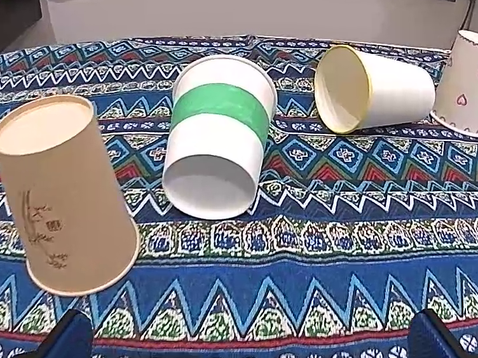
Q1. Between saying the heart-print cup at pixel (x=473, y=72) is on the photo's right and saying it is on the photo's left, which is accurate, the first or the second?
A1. The first.

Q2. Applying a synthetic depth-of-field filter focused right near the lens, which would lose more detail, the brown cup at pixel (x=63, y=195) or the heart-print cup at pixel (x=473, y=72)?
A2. The heart-print cup.

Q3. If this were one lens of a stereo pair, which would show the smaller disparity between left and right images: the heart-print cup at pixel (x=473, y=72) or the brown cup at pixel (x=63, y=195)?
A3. The heart-print cup.

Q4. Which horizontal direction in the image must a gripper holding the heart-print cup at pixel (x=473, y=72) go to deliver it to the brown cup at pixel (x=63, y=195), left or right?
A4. Left.

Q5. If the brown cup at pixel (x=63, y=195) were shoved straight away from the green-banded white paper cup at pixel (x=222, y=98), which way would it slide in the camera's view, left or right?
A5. Left.

